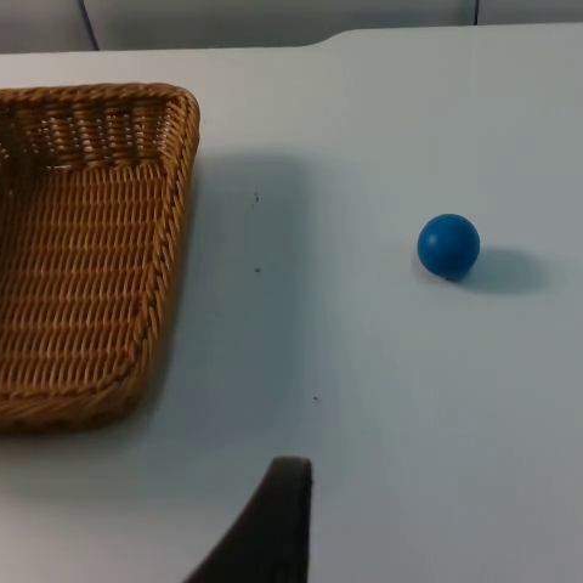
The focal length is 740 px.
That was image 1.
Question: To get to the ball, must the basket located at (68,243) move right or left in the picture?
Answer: Right.

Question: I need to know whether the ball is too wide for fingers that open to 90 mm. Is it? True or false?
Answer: False.

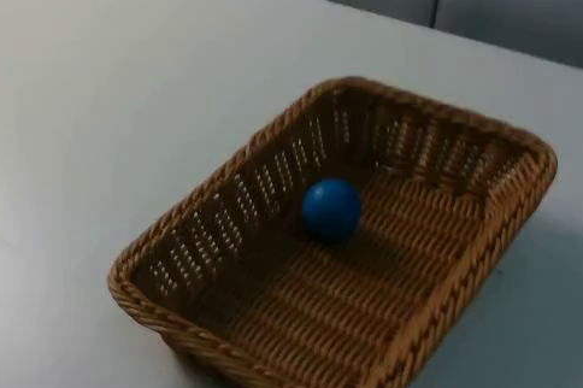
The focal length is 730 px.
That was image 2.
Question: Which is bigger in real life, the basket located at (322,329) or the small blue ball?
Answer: The basket.

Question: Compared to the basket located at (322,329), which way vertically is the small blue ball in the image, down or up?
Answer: Up.

